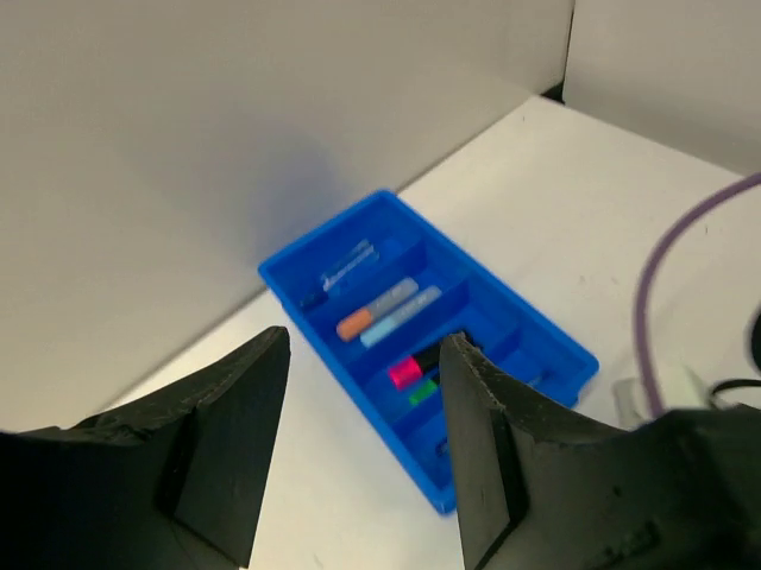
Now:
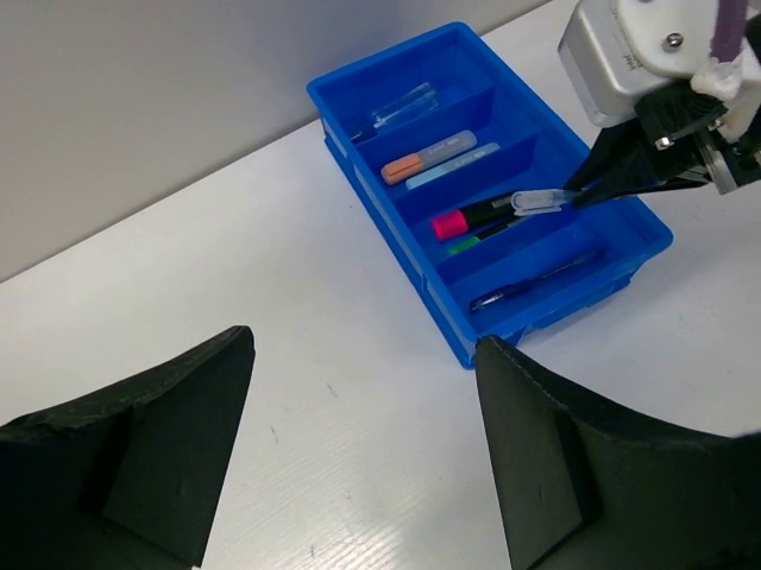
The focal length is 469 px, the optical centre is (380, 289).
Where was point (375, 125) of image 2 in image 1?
[324, 287]
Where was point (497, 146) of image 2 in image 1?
[437, 290]
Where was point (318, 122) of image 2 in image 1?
[274, 289]
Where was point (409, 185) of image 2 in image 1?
[364, 341]
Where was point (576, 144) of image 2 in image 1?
[496, 285]
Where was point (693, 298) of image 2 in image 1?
hidden
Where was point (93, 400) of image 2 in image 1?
on the gripper
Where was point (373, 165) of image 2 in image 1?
[328, 326]
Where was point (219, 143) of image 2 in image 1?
[185, 327]
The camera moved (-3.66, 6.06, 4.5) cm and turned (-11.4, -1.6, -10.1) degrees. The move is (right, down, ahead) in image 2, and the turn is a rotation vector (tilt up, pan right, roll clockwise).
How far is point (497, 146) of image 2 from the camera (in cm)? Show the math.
Match in image 1: (437, 290)
Lens distortion: small
Corrected for the turn = (437, 290) rotated by (11.4, 1.6, 10.1) degrees = (459, 207)
Shift in y = 207 − 146 = 61 px
Pixels from centre = 207 − 289 = -82 px
Depth = (focal length × move down − pixels from centre × move ahead) ÷ shift = (469 × 6.06 − (-82) × 4.5) ÷ 61 = (2842.14 − (-369)) ÷ 61 = 3211.14 ÷ 61 = 52.6 cm
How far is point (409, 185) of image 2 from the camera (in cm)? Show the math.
Match in image 1: (364, 341)
Lens distortion: small
Corrected for the turn = (364, 341) rotated by (11.4, 1.6, 10.1) degrees = (376, 245)
Shift in y = 245 − 185 = 60 px
Pixels from centre = 245 − 289 = -44 px
Depth = (focal length × move down − pixels from centre × move ahead) ÷ shift = (469 × 6.06 − (-44) × 4.5) ÷ 60 = (2842.14 − (-198)) ÷ 60 = 3040.14 ÷ 60 = 50.7 cm
